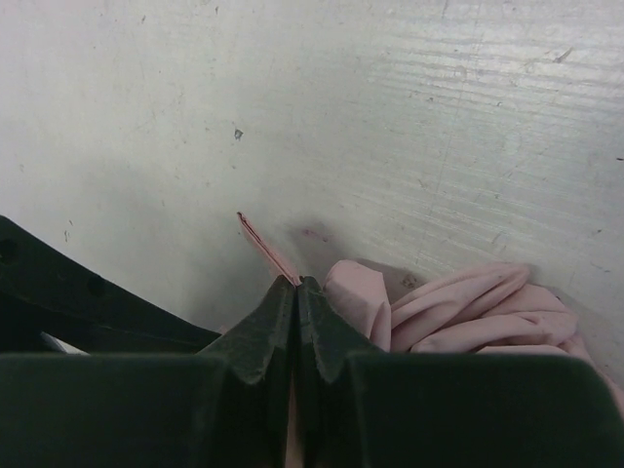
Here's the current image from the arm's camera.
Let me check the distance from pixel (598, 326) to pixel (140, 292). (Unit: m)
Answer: about 0.230 m
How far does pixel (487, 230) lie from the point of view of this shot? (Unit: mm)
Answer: about 126 mm
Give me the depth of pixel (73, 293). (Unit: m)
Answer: about 0.138 m
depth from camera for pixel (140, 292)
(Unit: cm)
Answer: about 25.5 cm
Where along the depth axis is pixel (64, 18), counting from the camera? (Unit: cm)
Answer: about 25.4 cm
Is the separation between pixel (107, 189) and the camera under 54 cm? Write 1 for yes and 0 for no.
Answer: 1
